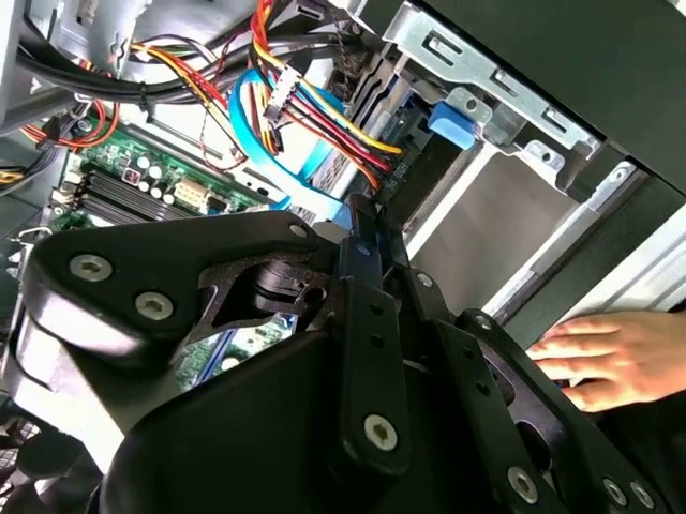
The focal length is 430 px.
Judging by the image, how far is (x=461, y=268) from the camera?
25.1cm

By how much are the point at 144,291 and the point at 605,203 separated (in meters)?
0.155

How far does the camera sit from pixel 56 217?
0.314 metres

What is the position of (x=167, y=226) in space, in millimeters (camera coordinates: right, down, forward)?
(-37, -6, 89)

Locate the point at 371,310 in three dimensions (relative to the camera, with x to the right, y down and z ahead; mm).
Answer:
(7, 12, 93)

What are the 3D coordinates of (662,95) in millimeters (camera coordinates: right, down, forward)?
(99, -49, 130)

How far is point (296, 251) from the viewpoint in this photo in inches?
4.20

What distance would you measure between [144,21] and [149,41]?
2.3cm

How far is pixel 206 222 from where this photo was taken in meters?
0.097

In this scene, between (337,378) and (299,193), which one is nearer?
(337,378)

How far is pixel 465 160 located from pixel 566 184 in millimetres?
37

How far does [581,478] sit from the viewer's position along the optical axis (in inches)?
3.23

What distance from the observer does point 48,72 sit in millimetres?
191

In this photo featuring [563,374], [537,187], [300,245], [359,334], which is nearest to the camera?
[359,334]

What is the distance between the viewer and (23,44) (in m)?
0.173

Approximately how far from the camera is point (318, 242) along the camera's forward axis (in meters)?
0.115

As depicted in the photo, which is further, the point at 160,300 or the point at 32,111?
the point at 32,111

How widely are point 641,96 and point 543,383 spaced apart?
0.094m

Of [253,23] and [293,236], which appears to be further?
[253,23]

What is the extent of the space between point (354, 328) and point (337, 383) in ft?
0.047

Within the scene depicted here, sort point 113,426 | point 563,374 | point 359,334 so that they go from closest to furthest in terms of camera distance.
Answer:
point 113,426
point 359,334
point 563,374

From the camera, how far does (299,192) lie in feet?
0.510

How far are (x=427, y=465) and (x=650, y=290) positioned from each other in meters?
0.413
